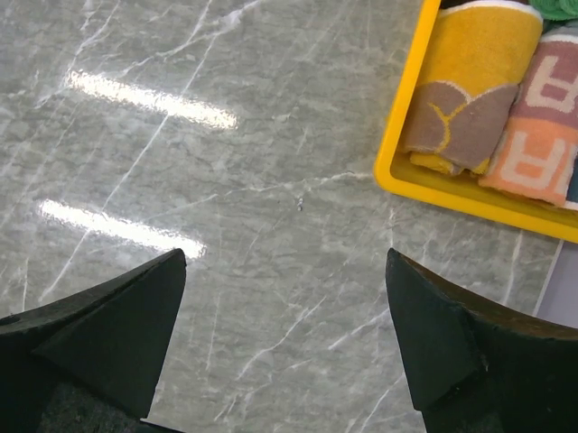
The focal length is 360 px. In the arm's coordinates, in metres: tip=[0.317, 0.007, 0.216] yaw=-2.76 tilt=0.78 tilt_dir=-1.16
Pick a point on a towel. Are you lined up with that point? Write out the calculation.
Towel: pixel (484, 41)
Going straight down, the gripper lands at: (300, 212)
Gap right in the picture ≈ 0.142 m
Gap up in the picture ≈ 0.137 m
Picture right, in the arm's axes = (cos(yaw), sin(yaw)) = (cos(-2.76), sin(-2.76)) = (-0.928, -0.372)
Picture up, in the arm's axes = (-sin(yaw), cos(yaw)) = (0.372, -0.928)
Move = gap right × picture right + gap up × picture up = 0.142 × (-0.928, -0.372) + 0.137 × (0.372, -0.928) = (-0.081, -0.180) m
Goal = tip + move = (0.317, 0.007) + (-0.081, -0.180) = (0.236, -0.173) m
Distance to move = √((-0.081)² + (-0.180)²) = 0.197 m
Lined up (within 0.02 m)? 0.197 ≥ 0.02, so no
